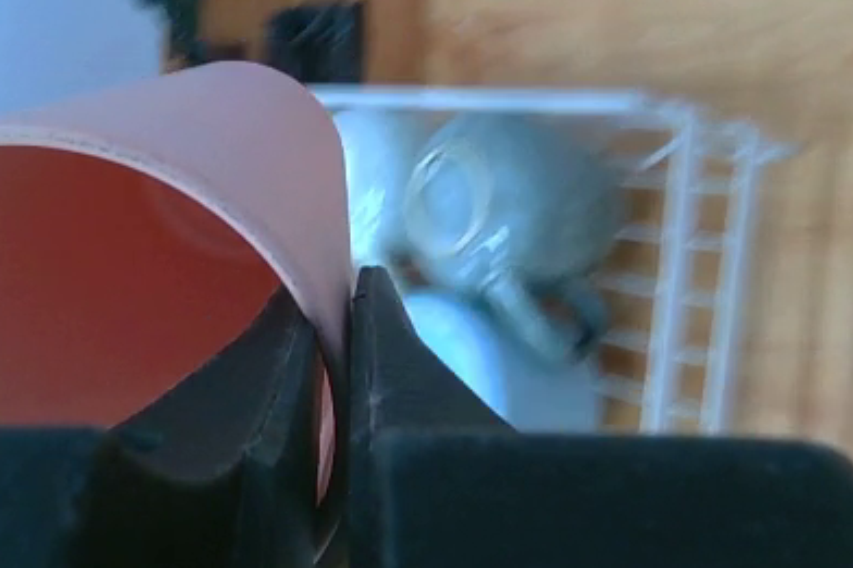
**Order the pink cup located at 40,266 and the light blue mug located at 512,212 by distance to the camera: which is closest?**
The pink cup

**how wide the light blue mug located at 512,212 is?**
~3.9 in

